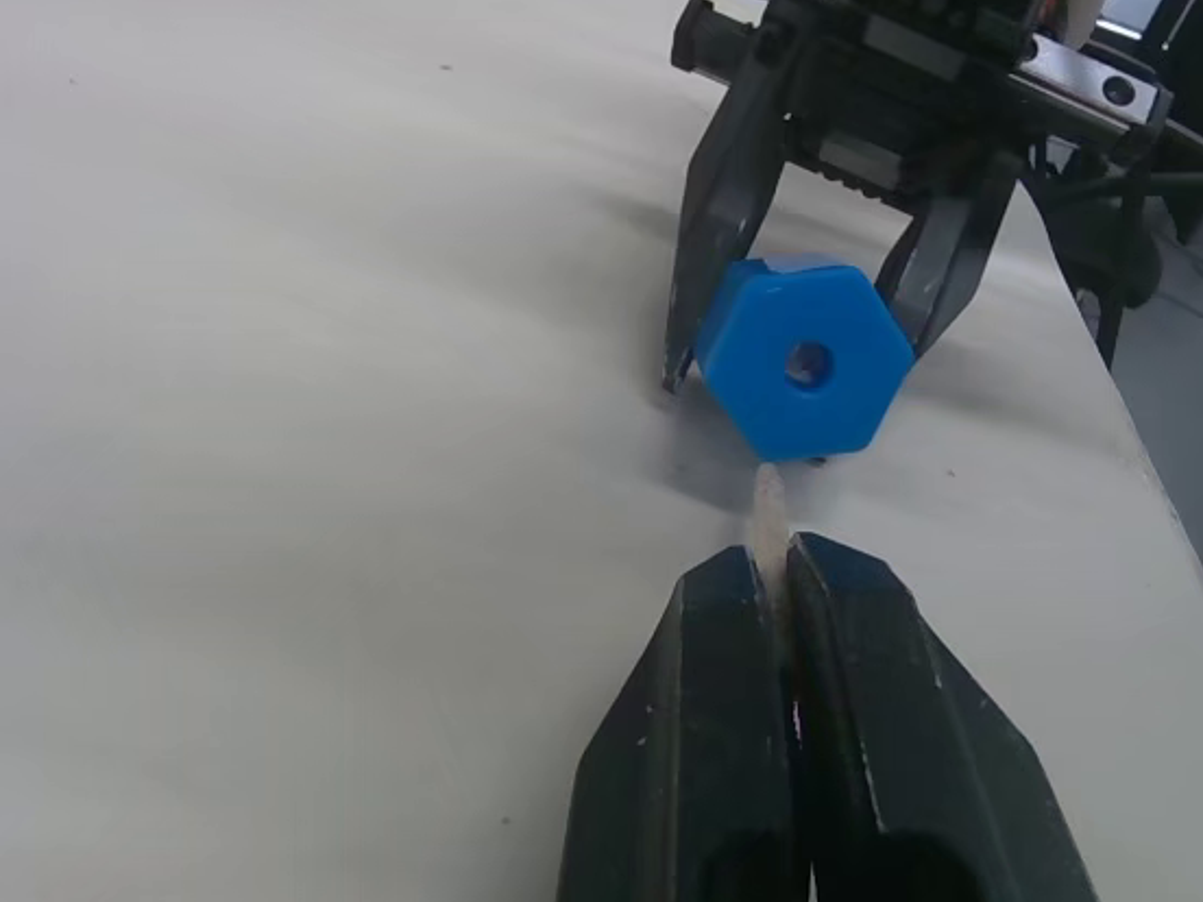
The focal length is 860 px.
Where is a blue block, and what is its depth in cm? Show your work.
Position in the image: (800, 351)
Edge pixels: (736, 262), (869, 443)
Size in the image = sqrt((869 - 736)**2 + (443 - 262)**2) = 225 px
Actual size ~ 3.7 cm
Distance = focal length * actual size / size in the image = 860 * 3.7 / 225 = 14.1 cm
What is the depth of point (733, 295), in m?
0.14
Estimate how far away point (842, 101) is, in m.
0.17
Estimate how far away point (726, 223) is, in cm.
15.8
